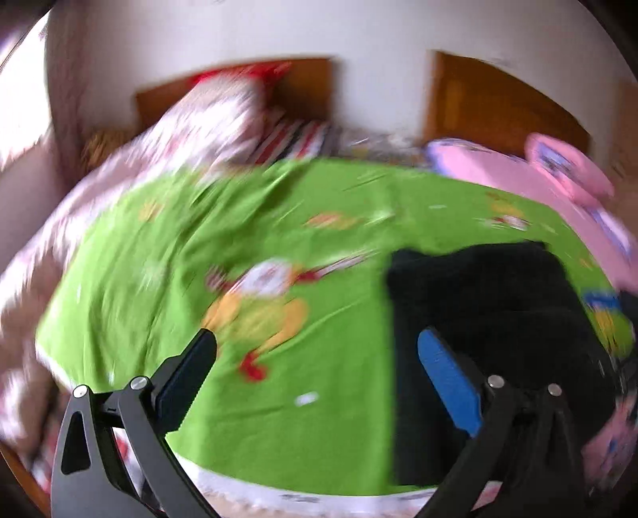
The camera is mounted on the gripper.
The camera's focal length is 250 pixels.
range to the spot at (x=383, y=267):
11 inches
the spot at (x=248, y=418) z-depth:
6 inches
the spot at (x=353, y=219) depth value:
13 inches
sensor-to-spot at (x=237, y=120) distance:
36 inches
the spot at (x=391, y=93) z distance from camera:
48 inches
